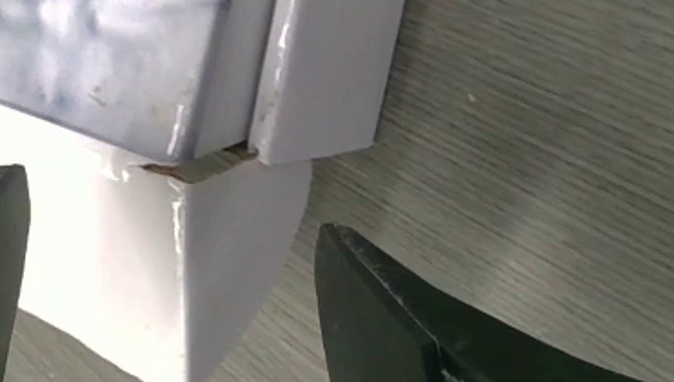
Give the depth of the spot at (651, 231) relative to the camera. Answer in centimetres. 20.2 cm
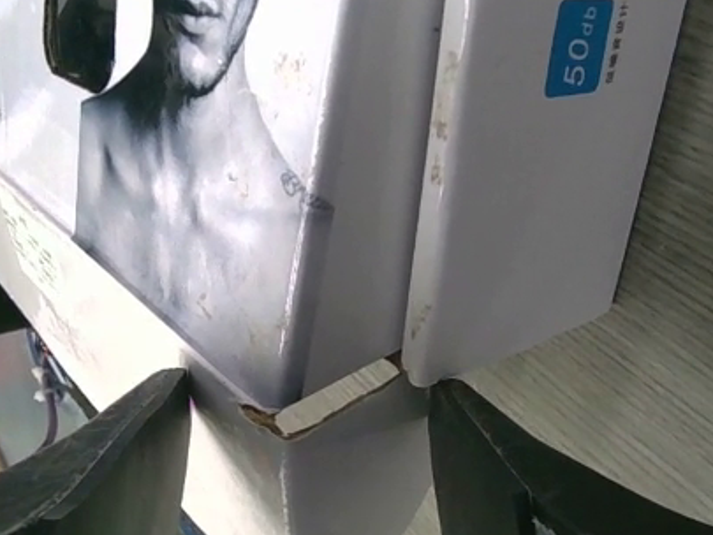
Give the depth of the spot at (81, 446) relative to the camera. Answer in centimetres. 9.9 cm
